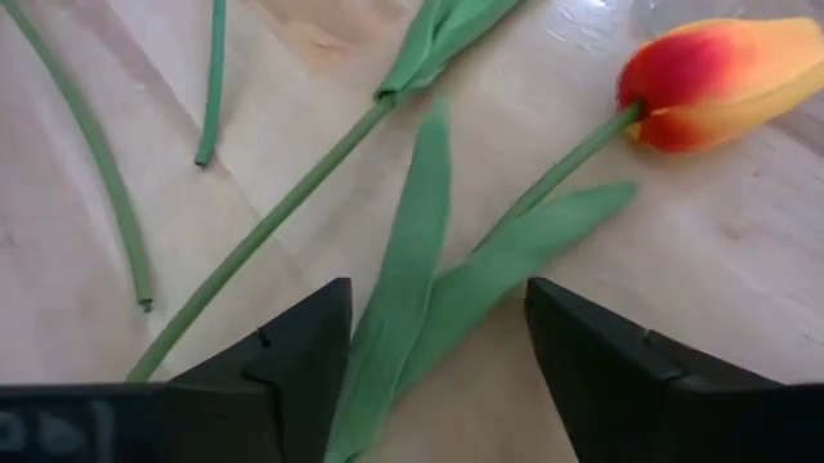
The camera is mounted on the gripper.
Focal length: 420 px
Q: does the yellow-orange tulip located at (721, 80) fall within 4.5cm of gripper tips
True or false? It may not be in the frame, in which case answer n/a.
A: false
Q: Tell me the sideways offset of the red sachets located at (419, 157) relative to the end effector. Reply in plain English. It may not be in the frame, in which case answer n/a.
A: n/a
